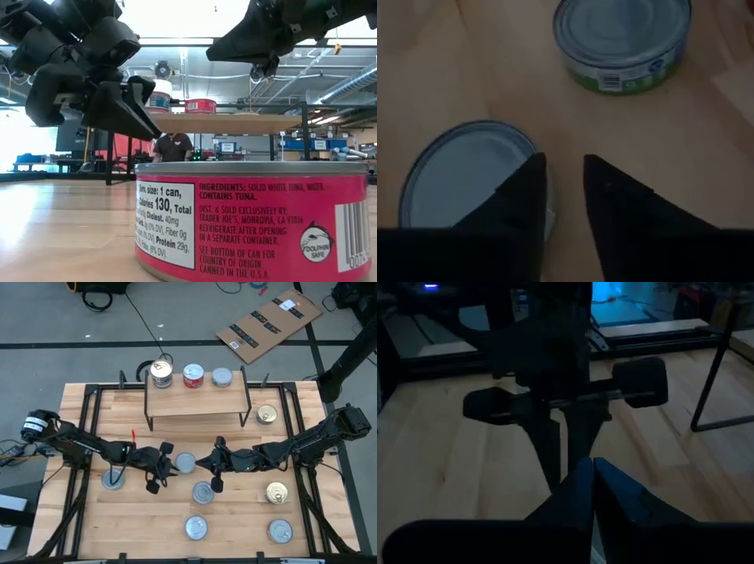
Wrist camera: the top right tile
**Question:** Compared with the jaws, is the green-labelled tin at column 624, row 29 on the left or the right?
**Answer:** My answer: right.

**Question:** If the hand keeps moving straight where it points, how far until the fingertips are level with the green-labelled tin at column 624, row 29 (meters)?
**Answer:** 0.099 meters ahead.

